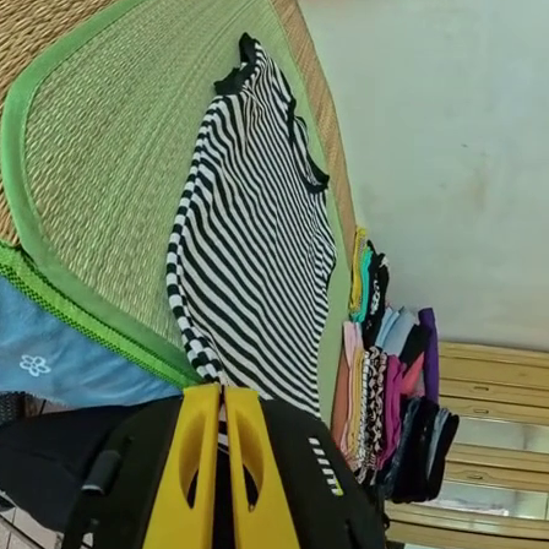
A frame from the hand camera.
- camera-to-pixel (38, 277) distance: 15 cm
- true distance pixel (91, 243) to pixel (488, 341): 223 cm
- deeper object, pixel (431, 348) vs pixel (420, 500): pixel (431, 348)
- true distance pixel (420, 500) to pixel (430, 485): 8 cm
